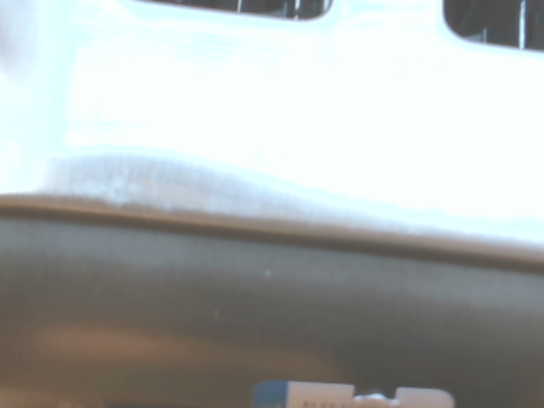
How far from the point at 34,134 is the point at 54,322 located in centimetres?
3.0

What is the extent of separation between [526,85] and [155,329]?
0.073 meters

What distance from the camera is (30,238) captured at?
12.9 centimetres

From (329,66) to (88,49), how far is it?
0.039m

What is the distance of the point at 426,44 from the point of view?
0.139 meters

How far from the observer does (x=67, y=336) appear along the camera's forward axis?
0.131 meters

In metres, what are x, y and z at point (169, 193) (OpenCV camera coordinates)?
(-0.016, -0.002, 0.128)

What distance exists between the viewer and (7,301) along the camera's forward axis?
0.130 meters

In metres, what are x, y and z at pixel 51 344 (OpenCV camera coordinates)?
(-0.035, 0.022, 0.132)

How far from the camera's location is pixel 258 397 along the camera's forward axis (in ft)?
0.442

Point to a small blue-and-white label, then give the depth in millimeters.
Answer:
(348, 404), 134 millimeters

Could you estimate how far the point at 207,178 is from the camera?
12.9 centimetres

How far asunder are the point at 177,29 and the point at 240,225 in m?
0.035

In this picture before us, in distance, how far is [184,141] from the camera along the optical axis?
0.130m

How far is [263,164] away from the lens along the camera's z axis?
0.427 feet
